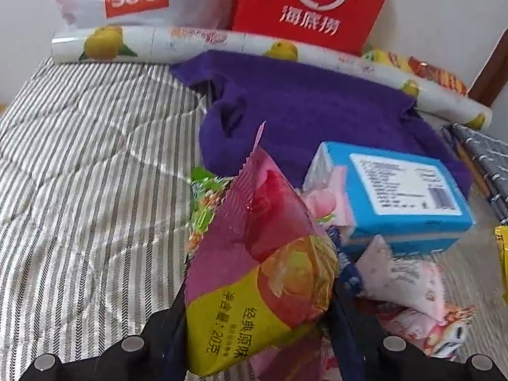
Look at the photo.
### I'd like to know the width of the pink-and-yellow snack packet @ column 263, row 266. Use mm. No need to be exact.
45 mm

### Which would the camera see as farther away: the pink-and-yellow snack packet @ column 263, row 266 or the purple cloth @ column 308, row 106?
The purple cloth

